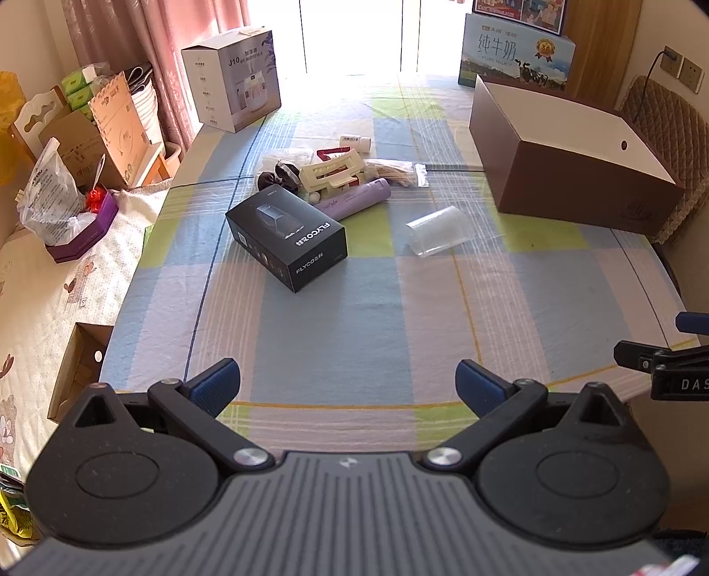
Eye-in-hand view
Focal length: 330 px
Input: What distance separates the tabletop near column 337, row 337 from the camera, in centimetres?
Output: Roughly 31.4 centimetres
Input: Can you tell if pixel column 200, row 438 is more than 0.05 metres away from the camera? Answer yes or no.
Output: Yes
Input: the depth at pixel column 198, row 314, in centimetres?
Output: Roughly 33.2 centimetres
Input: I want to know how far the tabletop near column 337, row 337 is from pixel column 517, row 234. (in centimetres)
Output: Roughly 27.1 centimetres
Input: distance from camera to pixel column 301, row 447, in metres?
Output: Roughly 0.251 metres
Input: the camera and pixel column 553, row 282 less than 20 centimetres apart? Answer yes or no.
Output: No
